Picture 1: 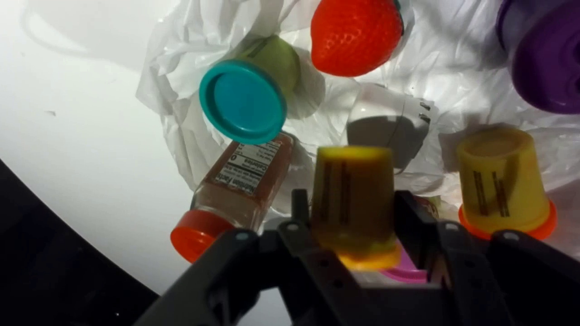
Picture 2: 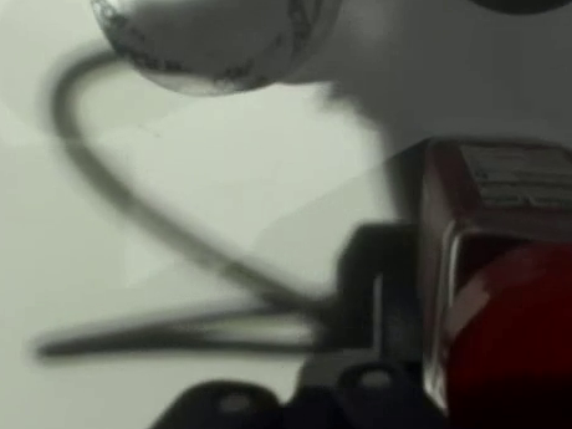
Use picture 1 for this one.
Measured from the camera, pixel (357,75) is 17.3 cm away.
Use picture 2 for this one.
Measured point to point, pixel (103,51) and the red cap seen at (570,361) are 16.1 cm apart.
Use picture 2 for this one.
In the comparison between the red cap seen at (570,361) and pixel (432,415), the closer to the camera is pixel (432,415).
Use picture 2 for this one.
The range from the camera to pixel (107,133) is 25.9 cm.
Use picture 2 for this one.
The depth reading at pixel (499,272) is 15.1 cm.
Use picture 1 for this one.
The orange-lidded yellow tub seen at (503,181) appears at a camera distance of 17.9 cm.
